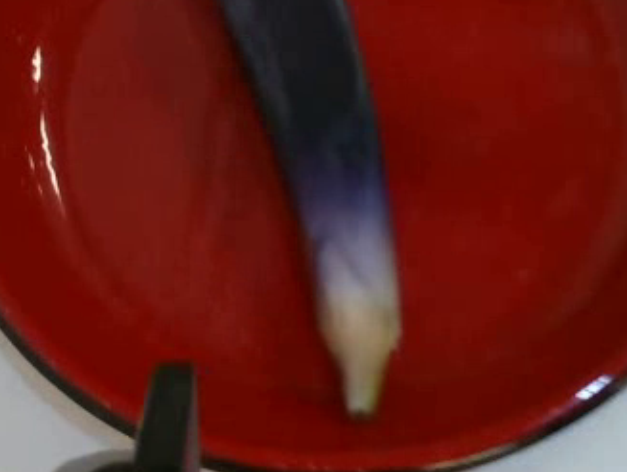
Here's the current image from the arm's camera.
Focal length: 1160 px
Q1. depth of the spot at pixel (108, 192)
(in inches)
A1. 14.5 inches

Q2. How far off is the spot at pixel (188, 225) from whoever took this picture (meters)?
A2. 0.364 meters

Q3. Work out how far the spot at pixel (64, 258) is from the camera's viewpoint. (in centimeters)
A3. 35.9 centimeters

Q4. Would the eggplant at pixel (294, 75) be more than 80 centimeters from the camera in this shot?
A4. nope

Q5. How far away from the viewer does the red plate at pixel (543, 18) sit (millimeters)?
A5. 375 millimeters

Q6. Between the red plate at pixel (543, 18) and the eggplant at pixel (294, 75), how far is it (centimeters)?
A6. 9.0 centimeters

